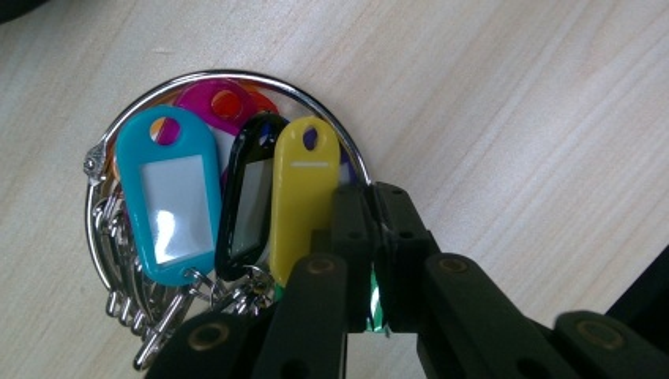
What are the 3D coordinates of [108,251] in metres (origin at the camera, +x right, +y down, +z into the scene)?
(-0.070, 0.019, 0.105)

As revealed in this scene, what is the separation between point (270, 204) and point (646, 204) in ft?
0.440

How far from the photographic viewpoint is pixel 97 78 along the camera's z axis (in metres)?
0.096

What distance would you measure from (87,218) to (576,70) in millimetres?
160

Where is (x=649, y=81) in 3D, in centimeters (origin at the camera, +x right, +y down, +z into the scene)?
(10.4, -3.6, 11.3)

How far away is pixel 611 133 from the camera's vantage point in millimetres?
115

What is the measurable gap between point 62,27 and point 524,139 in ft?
0.463

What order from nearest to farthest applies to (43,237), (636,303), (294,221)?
(294,221) → (43,237) → (636,303)

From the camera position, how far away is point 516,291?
0.413ft

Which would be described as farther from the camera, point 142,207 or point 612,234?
point 612,234

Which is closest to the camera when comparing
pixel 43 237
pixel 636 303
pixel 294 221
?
pixel 294 221

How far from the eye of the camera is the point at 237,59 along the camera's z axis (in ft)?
0.324

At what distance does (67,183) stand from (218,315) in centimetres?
7.6

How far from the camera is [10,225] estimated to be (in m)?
0.103

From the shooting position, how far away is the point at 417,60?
10.4 cm

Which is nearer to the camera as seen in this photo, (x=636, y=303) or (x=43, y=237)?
(x=43, y=237)

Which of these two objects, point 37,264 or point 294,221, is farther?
point 37,264

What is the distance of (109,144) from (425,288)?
94 millimetres

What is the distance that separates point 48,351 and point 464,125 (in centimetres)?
15.7

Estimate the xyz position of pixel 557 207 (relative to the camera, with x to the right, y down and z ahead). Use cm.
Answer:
(7.9, 0.6, 12.0)

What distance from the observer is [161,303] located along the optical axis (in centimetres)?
9.2

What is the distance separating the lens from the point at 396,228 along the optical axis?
0.249 ft

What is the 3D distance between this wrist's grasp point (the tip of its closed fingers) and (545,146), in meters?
0.065

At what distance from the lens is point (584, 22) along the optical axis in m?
0.106

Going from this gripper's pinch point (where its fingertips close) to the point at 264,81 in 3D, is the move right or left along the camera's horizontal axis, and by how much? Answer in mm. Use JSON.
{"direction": "left", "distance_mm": 30}

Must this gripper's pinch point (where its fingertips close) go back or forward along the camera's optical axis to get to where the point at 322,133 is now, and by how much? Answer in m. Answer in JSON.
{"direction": "back", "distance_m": 0.034}

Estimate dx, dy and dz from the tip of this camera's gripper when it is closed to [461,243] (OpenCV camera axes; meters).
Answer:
(0.035, 0.011, 0.006)
